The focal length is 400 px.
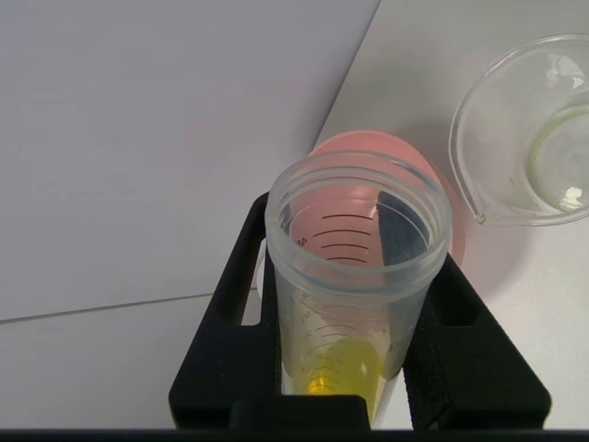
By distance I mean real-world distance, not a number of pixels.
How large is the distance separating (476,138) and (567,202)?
0.315 ft

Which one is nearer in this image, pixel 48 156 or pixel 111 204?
pixel 48 156

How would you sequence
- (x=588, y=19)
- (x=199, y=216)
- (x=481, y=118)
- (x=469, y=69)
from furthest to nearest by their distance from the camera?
1. (x=199, y=216)
2. (x=469, y=69)
3. (x=588, y=19)
4. (x=481, y=118)

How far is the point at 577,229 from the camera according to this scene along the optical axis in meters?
0.25

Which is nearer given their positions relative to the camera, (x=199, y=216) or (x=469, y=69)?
(x=469, y=69)

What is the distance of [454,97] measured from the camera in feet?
1.00

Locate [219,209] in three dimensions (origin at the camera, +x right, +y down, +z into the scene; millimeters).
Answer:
(-71, -12, 382)

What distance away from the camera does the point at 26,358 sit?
1.126 feet

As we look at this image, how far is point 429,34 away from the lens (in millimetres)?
320

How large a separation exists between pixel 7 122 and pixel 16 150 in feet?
0.06

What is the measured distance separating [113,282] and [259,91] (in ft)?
0.69

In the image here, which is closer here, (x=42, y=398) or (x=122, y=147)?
(x=122, y=147)

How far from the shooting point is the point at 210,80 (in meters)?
0.30

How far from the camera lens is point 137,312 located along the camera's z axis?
1.294 ft

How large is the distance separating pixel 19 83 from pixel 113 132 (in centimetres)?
6.2

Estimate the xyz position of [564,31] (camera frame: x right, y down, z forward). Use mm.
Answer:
(176, -123, 253)

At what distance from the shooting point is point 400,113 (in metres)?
0.34

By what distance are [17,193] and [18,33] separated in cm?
10.2

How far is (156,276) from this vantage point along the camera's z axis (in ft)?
1.25

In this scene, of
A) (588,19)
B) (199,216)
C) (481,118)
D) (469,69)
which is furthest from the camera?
(199,216)

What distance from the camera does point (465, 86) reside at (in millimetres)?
299

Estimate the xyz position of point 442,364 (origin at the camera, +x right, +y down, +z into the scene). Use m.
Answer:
(0.026, 0.025, 0.070)

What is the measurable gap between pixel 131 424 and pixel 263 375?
52.8cm
